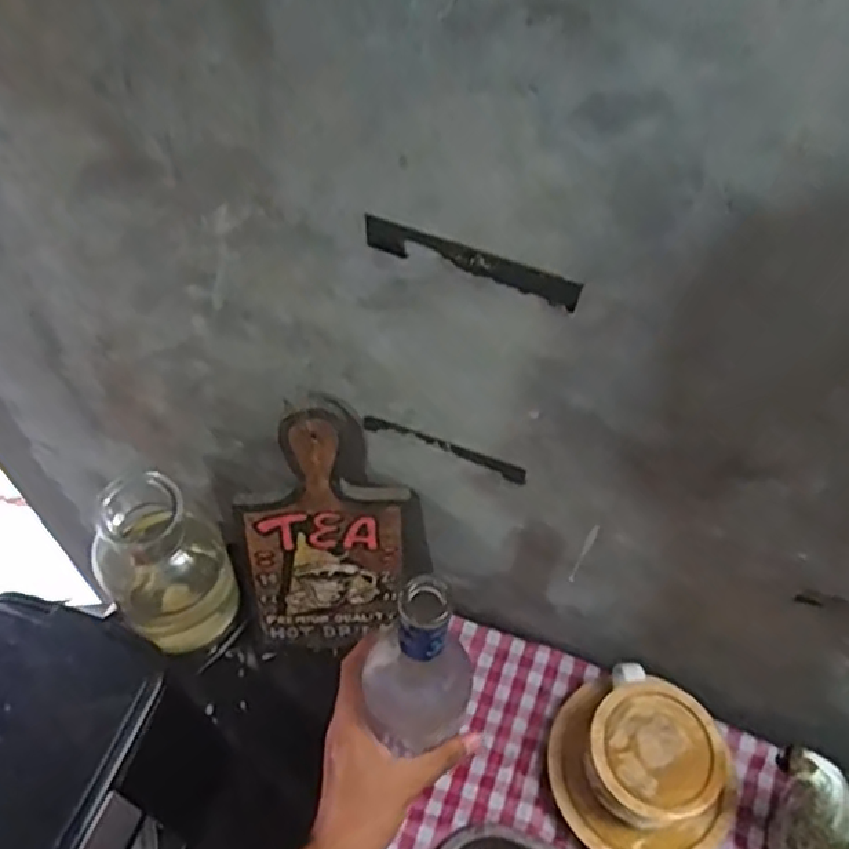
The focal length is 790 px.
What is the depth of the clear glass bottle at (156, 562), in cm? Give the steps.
Opposite edges: (165, 475), (165, 652)
Actual span ≈ 15.0 cm
Span in the image = 652 - 475 = 177 px
Distance = focal length × actual span / span in the image = 790 × 15.0 / 177 = 66.9 cm
